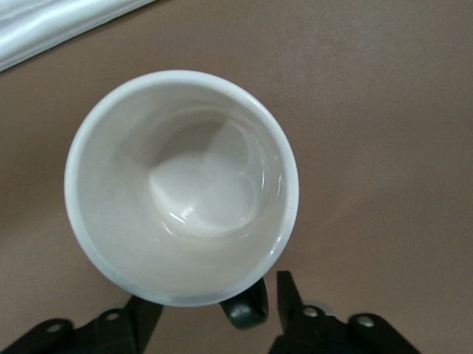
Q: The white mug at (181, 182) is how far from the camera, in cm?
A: 18.5 cm
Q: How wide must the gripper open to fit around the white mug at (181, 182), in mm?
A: 93 mm
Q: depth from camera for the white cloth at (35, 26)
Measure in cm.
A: 18.5 cm
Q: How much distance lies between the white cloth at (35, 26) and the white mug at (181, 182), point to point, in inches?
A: 5.5 in
